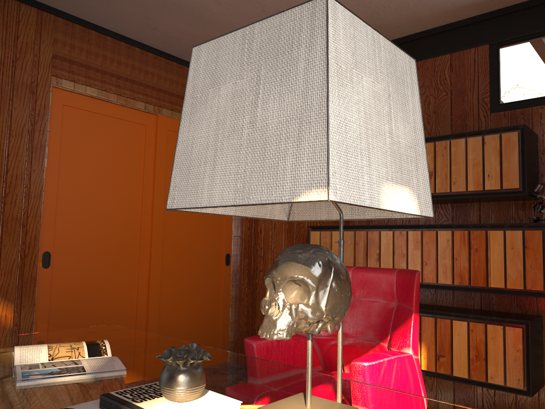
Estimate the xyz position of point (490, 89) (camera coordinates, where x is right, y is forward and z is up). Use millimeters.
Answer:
(1390, 3010, 735)

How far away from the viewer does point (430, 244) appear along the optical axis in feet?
9.33

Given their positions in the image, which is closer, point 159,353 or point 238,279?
point 159,353

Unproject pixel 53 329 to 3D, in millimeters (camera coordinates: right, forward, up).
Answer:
(-1441, 3105, -821)

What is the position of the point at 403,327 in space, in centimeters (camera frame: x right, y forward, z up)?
(54, 196, -51)

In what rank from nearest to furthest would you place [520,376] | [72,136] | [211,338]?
[520,376]
[72,136]
[211,338]

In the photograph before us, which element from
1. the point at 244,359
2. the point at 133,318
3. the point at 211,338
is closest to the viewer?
the point at 244,359

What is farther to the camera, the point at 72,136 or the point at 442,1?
the point at 72,136

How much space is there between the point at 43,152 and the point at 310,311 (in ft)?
9.32

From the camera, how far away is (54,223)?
123 inches

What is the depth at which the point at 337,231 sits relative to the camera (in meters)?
3.28

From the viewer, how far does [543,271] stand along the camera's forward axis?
2.45 meters

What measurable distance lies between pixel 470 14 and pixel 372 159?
9.56 ft

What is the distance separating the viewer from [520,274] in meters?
2.51

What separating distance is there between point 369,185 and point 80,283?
10.0ft

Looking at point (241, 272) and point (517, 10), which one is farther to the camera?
point (241, 272)

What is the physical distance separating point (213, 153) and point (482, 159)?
2.40 m

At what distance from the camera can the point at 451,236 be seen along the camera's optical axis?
2.77m

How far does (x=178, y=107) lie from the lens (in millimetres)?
3895

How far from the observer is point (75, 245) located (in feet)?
10.6

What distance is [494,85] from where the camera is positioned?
2.99m

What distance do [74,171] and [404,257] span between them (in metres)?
2.28

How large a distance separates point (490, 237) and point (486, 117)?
2.75 ft
